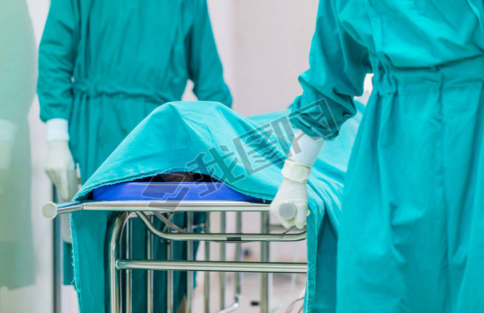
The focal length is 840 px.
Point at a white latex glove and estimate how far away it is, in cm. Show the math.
Location: (296, 181)
Edge pixels: (285, 227), (307, 135)
Apparent span = √((307 − 285)² + (227 − 135)²) = 95 px
Actual span ≈ 23.5 cm
Distance from the camera = focal length × actual span ÷ apparent span = 840 × 23.5 ÷ 95 = 207.8 cm
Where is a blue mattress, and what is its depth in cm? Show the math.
Location: (170, 191)
Edge pixels: (92, 191), (261, 200)
Apparent span = √((261 − 92)² + (200 − 191)²) = 169 px
Actual span ≈ 44.9 cm
Distance from the camera = focal length × actual span ÷ apparent span = 840 × 44.9 ÷ 169 = 223.2 cm
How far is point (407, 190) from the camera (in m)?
1.85
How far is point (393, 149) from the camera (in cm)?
188.5
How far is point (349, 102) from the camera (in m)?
2.06
